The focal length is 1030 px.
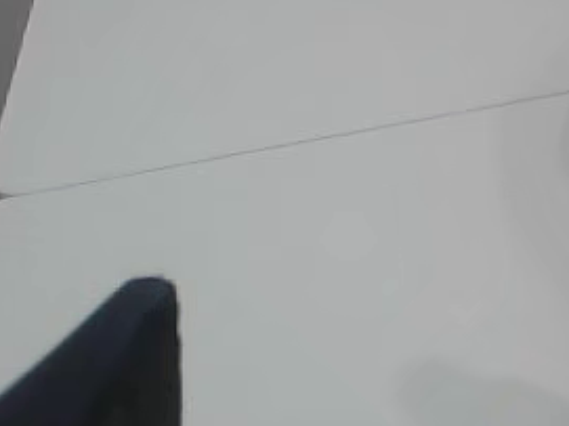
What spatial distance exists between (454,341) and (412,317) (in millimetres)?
25

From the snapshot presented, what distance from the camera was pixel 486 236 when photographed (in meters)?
0.536

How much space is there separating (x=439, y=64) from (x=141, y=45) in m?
0.216

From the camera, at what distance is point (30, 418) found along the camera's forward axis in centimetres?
9.2

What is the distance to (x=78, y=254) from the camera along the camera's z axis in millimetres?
608

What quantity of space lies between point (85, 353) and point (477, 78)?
532 mm

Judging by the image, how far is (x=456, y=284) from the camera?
0.522 m

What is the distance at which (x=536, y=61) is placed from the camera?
60.4 cm

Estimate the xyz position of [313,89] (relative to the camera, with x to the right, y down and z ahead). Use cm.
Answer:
(1.8, -7.7, 64.2)

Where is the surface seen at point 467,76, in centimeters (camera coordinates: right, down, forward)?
(11.0, -8.2, 61.2)

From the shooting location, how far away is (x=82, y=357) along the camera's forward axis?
0.332ft

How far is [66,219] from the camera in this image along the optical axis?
62.9cm

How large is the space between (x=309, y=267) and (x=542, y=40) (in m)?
0.204

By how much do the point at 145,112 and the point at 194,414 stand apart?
22.4 cm

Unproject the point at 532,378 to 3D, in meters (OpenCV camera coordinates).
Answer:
(0.114, 0.076, 0.480)

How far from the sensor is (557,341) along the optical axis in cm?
48.8

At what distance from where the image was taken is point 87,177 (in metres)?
0.648

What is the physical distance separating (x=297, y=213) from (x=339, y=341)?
3.49 inches
